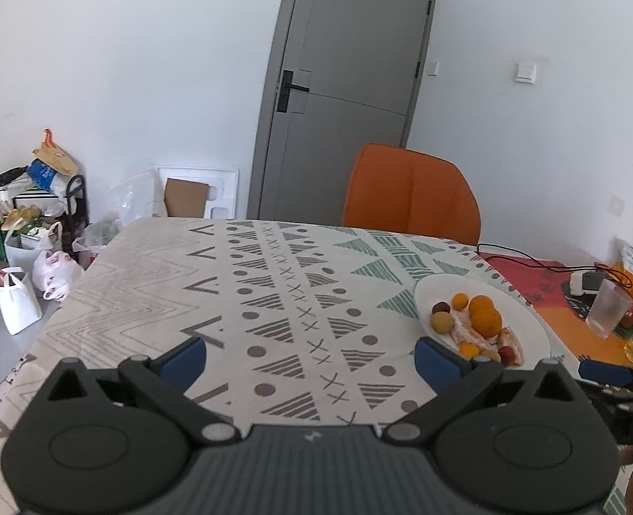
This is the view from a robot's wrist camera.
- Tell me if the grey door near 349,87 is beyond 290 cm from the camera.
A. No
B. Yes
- A
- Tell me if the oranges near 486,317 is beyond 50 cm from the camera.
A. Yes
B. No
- B
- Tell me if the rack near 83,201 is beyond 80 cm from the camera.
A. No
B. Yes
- B
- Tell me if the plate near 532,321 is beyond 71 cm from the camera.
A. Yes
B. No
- B
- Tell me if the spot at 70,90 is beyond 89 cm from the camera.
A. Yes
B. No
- A
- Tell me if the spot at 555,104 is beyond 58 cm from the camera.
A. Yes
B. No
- A
